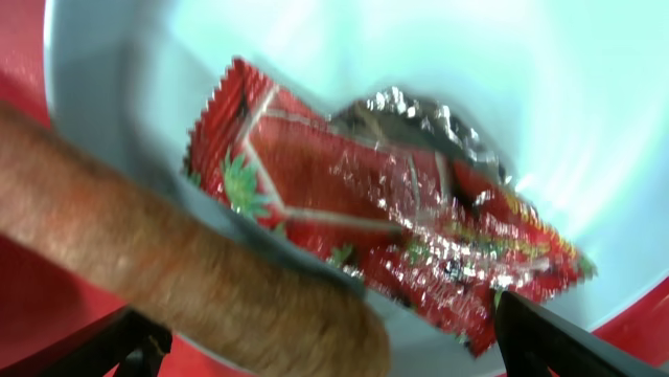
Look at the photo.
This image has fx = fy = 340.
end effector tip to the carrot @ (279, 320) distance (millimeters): 17
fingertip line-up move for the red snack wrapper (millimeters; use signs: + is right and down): (+18, -22)
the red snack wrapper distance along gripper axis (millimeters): 18
